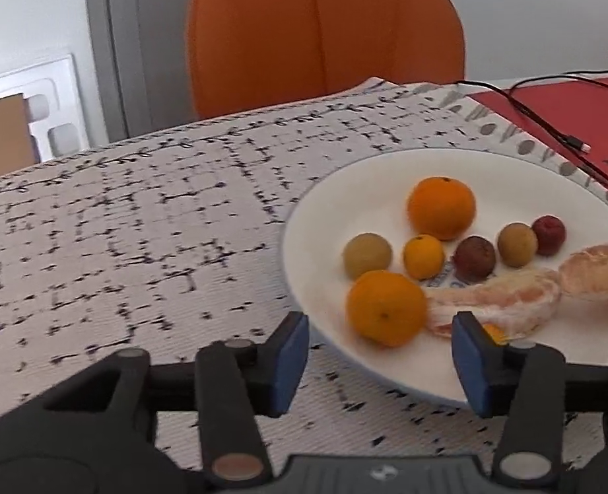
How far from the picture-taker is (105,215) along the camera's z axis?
336 mm

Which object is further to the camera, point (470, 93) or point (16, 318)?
point (470, 93)

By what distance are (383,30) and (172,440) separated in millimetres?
732

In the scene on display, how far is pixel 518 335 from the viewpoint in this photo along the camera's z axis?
8.81 inches

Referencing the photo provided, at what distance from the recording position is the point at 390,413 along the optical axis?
21.4cm

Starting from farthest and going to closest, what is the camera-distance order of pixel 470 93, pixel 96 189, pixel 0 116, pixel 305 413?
pixel 0 116, pixel 470 93, pixel 96 189, pixel 305 413

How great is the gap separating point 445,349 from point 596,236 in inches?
4.96

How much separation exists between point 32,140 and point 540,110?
151.0 cm

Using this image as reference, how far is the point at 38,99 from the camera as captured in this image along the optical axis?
138.2cm

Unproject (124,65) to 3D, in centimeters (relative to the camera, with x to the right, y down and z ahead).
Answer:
(-61.0, -57.5, 146.7)

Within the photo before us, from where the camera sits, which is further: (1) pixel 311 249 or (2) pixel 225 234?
(2) pixel 225 234

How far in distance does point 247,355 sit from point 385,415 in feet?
0.42

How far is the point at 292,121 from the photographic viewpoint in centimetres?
44.4

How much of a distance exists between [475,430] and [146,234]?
23.4cm

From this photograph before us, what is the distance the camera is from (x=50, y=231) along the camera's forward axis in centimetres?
32.7

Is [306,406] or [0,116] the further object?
[0,116]

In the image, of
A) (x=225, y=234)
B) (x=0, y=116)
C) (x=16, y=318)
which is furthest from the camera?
(x=0, y=116)

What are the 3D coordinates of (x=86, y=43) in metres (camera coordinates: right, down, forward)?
(-0.728, -0.626, 1.381)

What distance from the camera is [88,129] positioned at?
153.9 cm

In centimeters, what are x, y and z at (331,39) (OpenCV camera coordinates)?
(3.8, -33.2, 74.4)

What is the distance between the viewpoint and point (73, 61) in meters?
1.39

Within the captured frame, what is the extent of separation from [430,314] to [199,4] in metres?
0.53

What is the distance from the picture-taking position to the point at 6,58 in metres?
1.29
